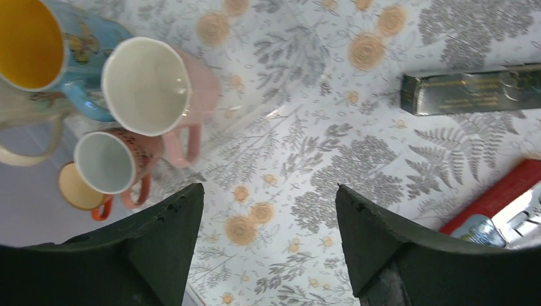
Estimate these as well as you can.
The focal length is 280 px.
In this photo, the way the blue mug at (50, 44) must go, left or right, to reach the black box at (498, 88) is right.
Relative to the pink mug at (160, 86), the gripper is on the right.
